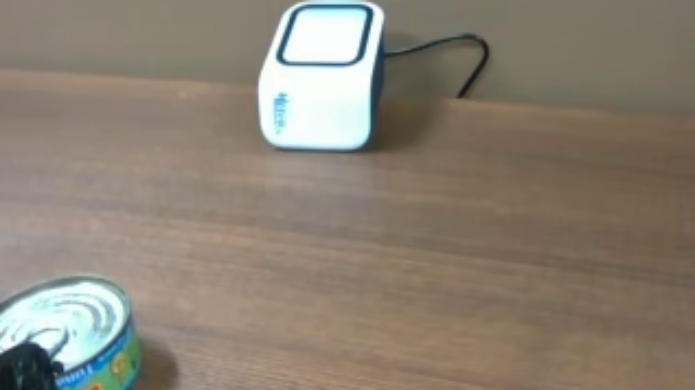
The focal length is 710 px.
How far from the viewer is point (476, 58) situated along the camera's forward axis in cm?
62.9

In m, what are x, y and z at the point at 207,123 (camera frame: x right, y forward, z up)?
(-0.120, 0.624, 0.063)

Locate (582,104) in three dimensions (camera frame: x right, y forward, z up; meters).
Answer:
(0.211, 0.621, 0.082)

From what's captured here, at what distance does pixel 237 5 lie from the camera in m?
0.676

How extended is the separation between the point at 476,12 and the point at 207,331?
0.368 metres

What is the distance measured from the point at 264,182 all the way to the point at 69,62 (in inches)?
14.50

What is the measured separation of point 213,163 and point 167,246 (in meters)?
0.111

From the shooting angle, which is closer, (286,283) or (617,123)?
(286,283)

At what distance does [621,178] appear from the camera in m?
0.495

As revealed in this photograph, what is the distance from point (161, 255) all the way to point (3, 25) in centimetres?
46.4

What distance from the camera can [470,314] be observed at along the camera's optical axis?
1.264ft

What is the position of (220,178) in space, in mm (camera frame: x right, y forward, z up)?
(-93, 539, 13)

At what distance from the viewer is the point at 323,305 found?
15.86 inches

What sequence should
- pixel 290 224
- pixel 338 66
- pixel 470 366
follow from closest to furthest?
pixel 470 366 → pixel 290 224 → pixel 338 66

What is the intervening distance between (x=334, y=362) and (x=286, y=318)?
0.044 metres

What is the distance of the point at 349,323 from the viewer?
0.388m

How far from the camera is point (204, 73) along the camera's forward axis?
728mm

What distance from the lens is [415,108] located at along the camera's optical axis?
620 mm

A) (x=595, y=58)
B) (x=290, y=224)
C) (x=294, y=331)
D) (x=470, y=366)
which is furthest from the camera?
(x=595, y=58)

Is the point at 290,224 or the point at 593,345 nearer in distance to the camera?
the point at 593,345

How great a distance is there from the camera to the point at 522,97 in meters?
0.636

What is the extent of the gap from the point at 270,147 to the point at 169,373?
245mm

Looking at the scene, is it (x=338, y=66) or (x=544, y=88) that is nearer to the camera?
(x=338, y=66)
